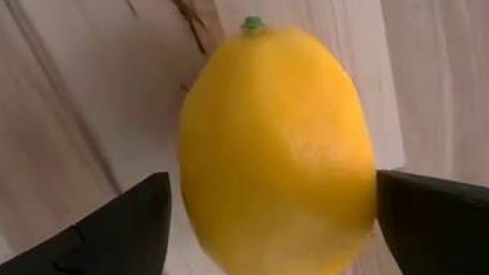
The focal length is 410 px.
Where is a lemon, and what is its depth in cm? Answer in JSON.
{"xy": [277, 159], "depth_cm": 8.6}
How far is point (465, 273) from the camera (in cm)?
7.1
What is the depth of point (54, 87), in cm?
11.7
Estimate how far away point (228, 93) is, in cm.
9.0
